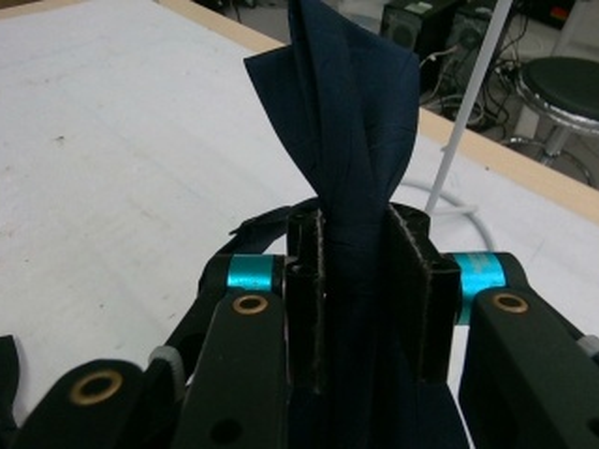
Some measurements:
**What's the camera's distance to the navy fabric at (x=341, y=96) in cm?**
10.4

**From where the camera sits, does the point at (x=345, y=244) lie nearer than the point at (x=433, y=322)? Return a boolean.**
False

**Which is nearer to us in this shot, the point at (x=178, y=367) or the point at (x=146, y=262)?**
point at (x=178, y=367)

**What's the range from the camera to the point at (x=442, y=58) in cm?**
159.9

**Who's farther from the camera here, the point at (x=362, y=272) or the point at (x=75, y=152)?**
point at (x=75, y=152)

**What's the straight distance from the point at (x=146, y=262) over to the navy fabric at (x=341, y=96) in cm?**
21.5

